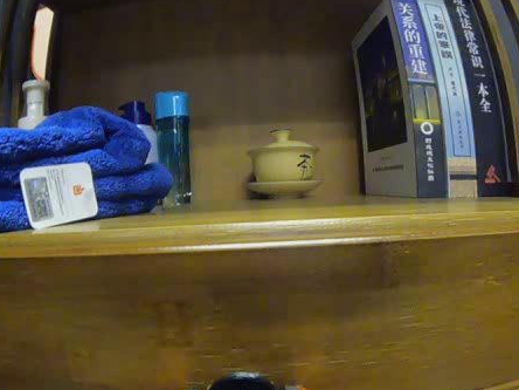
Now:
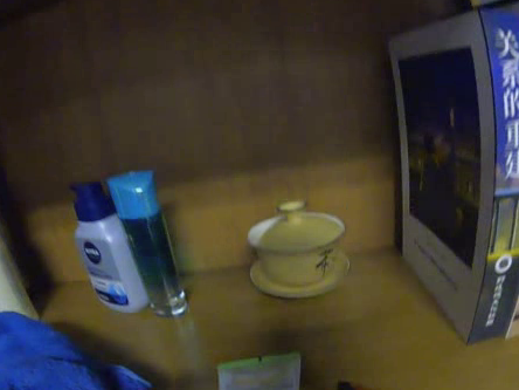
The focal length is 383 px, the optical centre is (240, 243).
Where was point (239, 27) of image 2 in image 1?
[253, 32]
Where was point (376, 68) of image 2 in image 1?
[345, 61]
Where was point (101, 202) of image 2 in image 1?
[142, 113]
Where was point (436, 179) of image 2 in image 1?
[380, 106]
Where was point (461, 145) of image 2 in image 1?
[389, 73]
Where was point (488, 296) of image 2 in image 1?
[422, 154]
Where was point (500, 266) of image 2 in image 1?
[425, 129]
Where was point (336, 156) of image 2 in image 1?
[313, 119]
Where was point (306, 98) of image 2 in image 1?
[294, 79]
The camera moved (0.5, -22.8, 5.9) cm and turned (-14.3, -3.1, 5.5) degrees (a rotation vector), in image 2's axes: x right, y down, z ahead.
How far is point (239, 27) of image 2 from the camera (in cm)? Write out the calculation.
Same point in image 1: (253, 32)
Lens distortion: too large to triangulate
Depth by eye ≈ 33.1 cm
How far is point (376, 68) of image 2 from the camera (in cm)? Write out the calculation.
Same point in image 1: (345, 61)
Lens distortion: too large to triangulate
Depth by eye ≈ 33.8 cm
